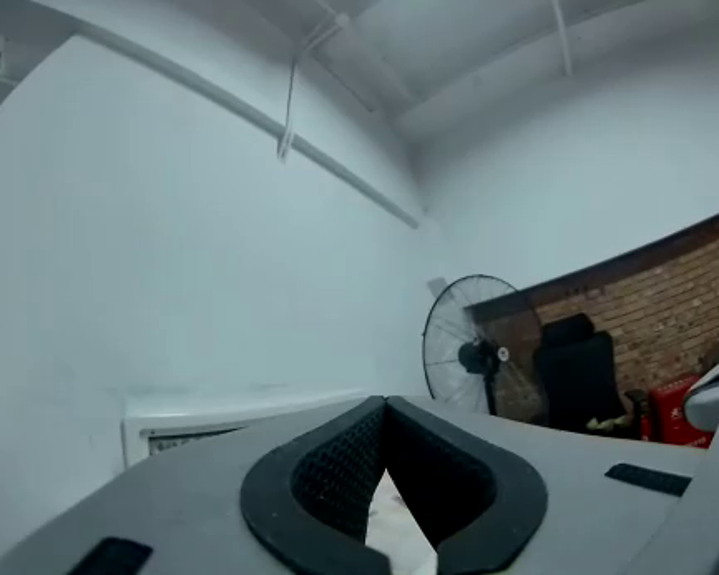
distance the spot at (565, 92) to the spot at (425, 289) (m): 1.99
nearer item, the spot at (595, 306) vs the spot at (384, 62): spot at (595, 306)
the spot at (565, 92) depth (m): 1.29
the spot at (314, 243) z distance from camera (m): 1.05
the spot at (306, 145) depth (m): 1.13
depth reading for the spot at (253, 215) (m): 0.85
